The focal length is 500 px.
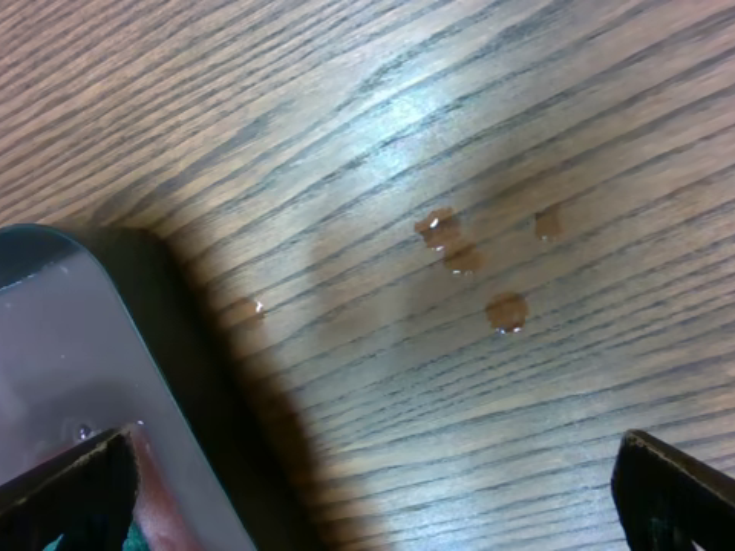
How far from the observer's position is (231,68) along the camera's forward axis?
6.17 inches

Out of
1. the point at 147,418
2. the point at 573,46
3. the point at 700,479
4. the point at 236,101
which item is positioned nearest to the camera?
the point at 700,479

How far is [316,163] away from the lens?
0.159m

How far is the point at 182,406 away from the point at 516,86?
0.134m

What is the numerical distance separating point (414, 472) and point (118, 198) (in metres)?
0.143

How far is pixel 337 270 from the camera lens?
167 millimetres

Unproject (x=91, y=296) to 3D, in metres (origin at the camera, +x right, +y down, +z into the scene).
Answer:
(-0.101, 0.008, 0.182)

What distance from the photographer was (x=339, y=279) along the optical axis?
6.59 inches

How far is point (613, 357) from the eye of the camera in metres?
0.158

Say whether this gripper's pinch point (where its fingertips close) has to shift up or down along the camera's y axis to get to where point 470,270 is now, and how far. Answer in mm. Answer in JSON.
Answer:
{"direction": "up", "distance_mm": 36}

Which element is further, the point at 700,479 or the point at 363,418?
the point at 363,418

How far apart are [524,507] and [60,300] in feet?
0.609

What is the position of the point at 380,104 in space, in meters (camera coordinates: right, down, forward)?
(0.004, -0.052, 0.151)

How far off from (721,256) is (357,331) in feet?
0.375

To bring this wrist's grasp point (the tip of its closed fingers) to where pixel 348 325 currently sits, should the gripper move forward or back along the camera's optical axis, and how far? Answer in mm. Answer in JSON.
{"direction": "forward", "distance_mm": 76}

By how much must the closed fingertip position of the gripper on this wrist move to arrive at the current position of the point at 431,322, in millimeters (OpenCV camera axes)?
(20, -19, 70)

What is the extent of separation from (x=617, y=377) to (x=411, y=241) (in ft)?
0.263

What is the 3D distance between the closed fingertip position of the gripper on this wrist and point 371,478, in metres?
0.098

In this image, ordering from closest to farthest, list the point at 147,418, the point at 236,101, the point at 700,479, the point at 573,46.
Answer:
1. the point at 700,479
2. the point at 573,46
3. the point at 236,101
4. the point at 147,418

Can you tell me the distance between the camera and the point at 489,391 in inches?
6.60

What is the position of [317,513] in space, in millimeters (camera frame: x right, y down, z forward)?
(-19, 92, 192)

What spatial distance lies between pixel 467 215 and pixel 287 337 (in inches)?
2.96

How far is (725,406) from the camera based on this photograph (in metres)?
0.155

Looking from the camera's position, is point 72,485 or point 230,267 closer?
point 72,485

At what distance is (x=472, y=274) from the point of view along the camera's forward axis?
0.159 metres

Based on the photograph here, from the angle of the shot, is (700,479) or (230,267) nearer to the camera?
(700,479)

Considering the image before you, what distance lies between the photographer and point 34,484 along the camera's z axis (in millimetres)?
71
